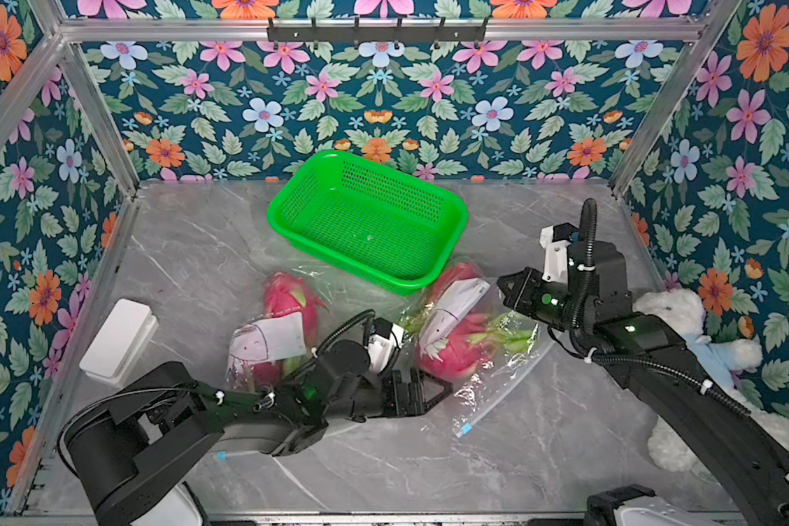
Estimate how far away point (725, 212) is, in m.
0.931
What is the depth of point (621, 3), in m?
0.922
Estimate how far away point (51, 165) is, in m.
0.971
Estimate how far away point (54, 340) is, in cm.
97.2
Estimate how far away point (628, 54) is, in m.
1.005
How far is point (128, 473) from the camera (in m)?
0.442
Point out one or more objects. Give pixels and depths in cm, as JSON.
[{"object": "green plastic basket", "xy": [377, 216], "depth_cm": 115.5}, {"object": "black hook rail", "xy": [314, 33], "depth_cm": 93.5}]
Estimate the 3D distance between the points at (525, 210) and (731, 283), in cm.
40.7
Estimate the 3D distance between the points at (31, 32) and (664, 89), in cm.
121.4
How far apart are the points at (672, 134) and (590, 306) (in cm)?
67.3
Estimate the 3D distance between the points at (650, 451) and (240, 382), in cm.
66.3
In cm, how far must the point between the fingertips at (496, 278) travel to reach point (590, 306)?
21.6
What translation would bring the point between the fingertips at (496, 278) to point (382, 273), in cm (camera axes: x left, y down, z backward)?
17.7, 0.3, -12.8
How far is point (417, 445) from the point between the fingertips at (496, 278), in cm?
30.7
